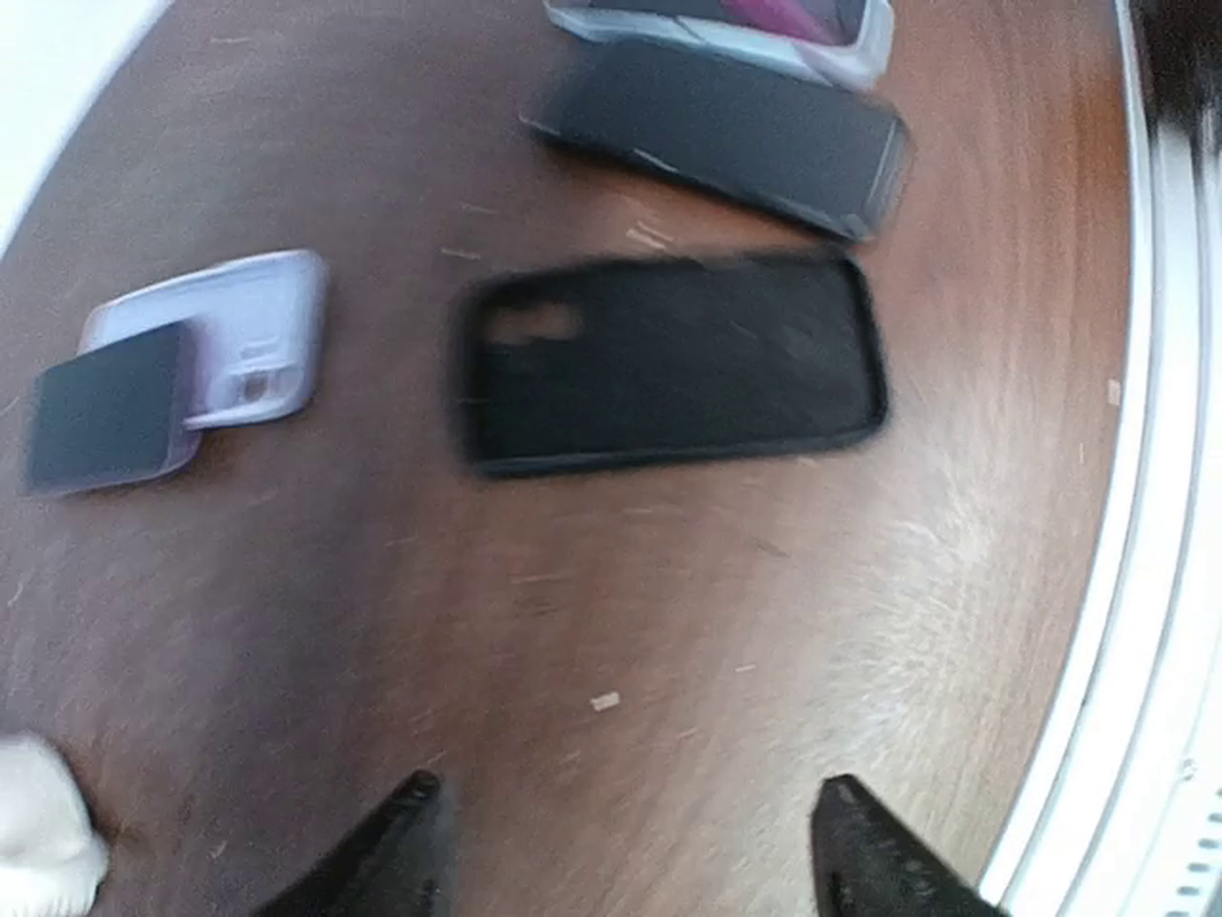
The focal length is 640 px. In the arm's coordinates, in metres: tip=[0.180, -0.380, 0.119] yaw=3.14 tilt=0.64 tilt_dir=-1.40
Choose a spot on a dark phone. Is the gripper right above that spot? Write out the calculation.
Dark phone: pixel (795, 148)
Going straight down, the gripper lands at: (677, 705)
Offset right in the picture ≈ 0.052 m
Offset up in the picture ≈ 0.207 m
Picture right, in the arm's axes = (cos(yaw), sin(yaw)) = (cos(3.14), sin(3.14)) = (-1.000, 0.002)
Picture up, in the arm's axes = (-sin(yaw), cos(yaw)) = (-0.002, -1.000)
Move = offset right · picture right + offset up · picture up = 0.052 · (-1.000, 0.002) + 0.207 · (-0.002, -1.000) = (-0.052, -0.207) m
New position = tip + move = (0.180, -0.380) + (-0.052, -0.207) = (0.128, -0.587) m
Length of the move = √((-0.052)² + (-0.207)²) = 0.213 m
Lined up (within 0.02 m)? 0.213 ≥ 0.02, so no
